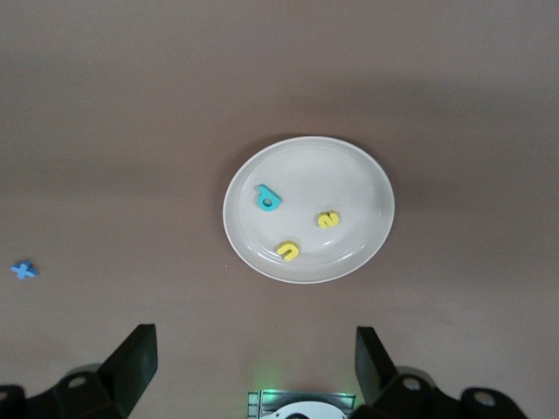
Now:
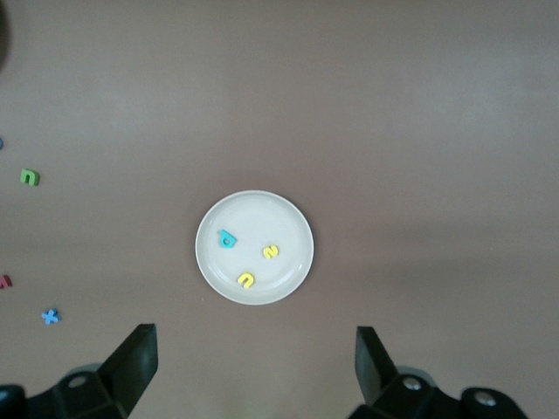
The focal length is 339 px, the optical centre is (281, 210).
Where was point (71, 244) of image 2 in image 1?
[36, 186]
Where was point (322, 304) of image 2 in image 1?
[381, 283]
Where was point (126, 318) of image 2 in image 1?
[124, 280]
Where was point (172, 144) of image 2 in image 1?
[188, 40]
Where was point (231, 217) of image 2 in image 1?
[277, 169]
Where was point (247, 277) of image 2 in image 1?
[290, 248]
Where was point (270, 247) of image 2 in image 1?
[328, 214]
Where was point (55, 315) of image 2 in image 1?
[29, 270]
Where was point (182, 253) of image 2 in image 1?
[200, 210]
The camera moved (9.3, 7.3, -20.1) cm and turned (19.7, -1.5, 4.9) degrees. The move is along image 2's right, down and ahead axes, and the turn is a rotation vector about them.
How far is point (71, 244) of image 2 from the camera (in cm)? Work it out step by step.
Match in image 1: (36, 186)
Lens distortion: small
Without the rotation = (36, 186) rotated by (-19.7, 1.5, -4.9) degrees = (42, 326)
Parallax in y = 326 - 244 = 82 px
Pixels from centre = 326 - 210 = 116 px
Depth = (focal length * move down - pixels from centre * move ahead) / parallax = (339 * 7.3 - 116 * (-20.1)) / 82 = (2474.7 - (-2331.6)) / 82 = 4806.3 / 82 = 58.6 cm
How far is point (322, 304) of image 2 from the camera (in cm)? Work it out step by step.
Match in image 1: (381, 283)
Lens distortion: small
Without the rotation = (381, 283) rotated by (-19.7, 1.5, -4.9) degrees = (419, 410)
Parallax in y = 410 - 304 = 106 px
Pixels from centre = 410 - 210 = 200 px
Depth = (focal length * move down - pixels from centre * move ahead) / parallax = (339 * 7.3 - 200 * (-20.1)) / 106 = (2474.7 - (-4020)) / 106 = 6494.7 / 106 = 61.3 cm
